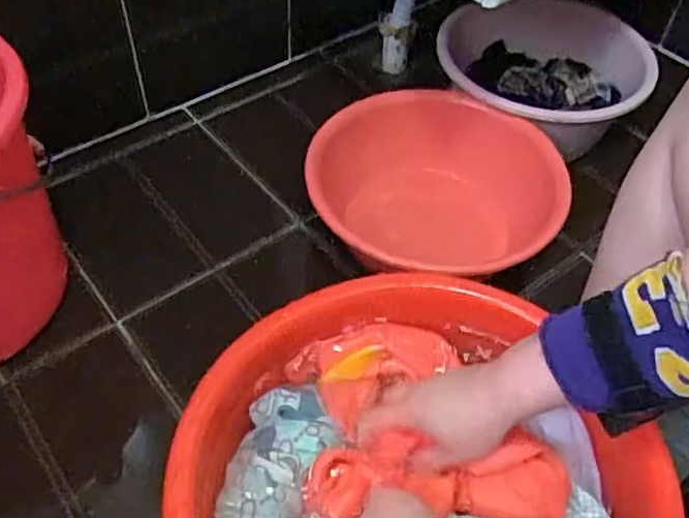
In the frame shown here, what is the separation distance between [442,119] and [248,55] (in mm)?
504

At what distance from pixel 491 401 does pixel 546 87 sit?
0.786 metres

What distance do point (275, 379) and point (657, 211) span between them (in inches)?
13.53

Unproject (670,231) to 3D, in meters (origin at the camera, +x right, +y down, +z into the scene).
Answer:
(0.263, -0.022, 0.532)

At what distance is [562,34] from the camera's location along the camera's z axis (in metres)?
1.138

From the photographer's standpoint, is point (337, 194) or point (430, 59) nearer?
point (337, 194)

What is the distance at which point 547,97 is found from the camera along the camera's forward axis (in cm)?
108.9

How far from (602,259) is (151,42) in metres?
1.014

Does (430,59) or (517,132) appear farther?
(430,59)

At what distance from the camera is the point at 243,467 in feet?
1.640

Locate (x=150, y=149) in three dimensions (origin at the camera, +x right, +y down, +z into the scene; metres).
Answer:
(-0.342, -0.193, 1.161)

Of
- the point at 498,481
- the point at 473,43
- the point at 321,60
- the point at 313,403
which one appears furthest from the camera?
the point at 321,60

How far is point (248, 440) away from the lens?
1.695 feet

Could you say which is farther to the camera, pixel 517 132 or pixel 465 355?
pixel 517 132

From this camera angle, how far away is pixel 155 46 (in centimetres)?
130.4

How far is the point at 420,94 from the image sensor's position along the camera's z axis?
1.026m

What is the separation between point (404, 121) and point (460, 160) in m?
0.110

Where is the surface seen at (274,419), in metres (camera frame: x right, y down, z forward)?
(-0.056, 0.127, 0.521)

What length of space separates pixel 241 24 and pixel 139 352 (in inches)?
27.02

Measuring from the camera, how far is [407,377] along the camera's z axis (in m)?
0.555

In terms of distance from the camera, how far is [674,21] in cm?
120.2

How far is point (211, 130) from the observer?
119.1 cm

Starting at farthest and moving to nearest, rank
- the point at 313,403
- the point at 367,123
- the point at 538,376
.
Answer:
the point at 367,123 > the point at 313,403 > the point at 538,376
